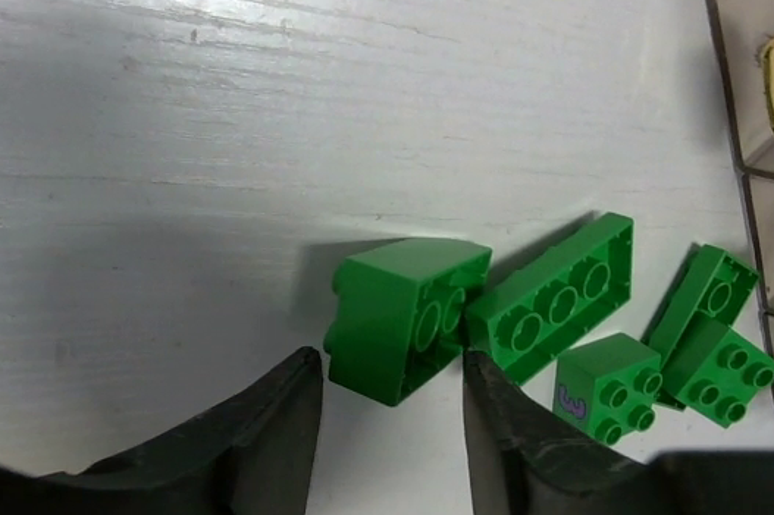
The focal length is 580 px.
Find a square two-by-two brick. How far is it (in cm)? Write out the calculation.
Location: (610, 386)
Edge pixels: (555, 382), (657, 394)
Apparent size = sqrt((657 - 555)^2 + (394 - 382)^2) = 103 px
Actual size ≈ 3.5 cm
Distance = focal length * actual size / apparent size = 580 * 3.5 / 103 = 19.7 cm
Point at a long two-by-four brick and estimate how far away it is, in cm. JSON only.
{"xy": [555, 300], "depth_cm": 16.7}
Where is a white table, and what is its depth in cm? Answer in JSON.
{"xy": [174, 72], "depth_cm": 11.7}
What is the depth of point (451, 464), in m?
0.201
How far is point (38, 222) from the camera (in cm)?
11.6
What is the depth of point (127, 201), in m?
0.122
